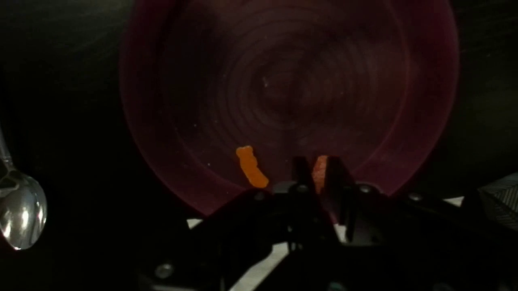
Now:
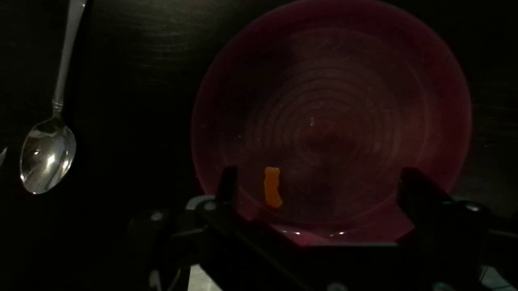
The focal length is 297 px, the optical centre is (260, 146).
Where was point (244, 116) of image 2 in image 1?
[191, 102]
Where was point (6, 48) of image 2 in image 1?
out of view
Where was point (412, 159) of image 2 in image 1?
[397, 84]
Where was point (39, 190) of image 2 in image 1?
[24, 245]
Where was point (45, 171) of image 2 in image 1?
[23, 227]
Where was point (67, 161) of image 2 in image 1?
[41, 210]
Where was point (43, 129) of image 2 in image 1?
[4, 186]
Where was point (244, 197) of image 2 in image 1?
[228, 186]
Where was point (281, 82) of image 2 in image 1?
[213, 51]
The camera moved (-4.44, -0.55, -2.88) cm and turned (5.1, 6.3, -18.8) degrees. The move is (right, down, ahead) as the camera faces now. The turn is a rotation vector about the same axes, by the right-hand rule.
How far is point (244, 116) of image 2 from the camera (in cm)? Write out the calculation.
In image 1: (191, 102)
Lens distortion: small
Without the rotation = (191, 102) rotated by (-5.1, -6.3, 18.8) degrees = (171, 102)
Shift in x = 171 - 244 = -73 px
Pixels from centre = 171 - 260 = -89 px
Depth = (focal length * move right - pixels from centre * move ahead) / shift = (297 * (-4.44) - (-89) * (-2.88)) / (-73) = (-1318.68 - 256.32) / (-73) = -1575 / (-73) = 21.6 cm
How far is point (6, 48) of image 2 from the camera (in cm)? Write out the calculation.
In image 1: out of view, so can't triangulate
Depth: about 20.7 cm
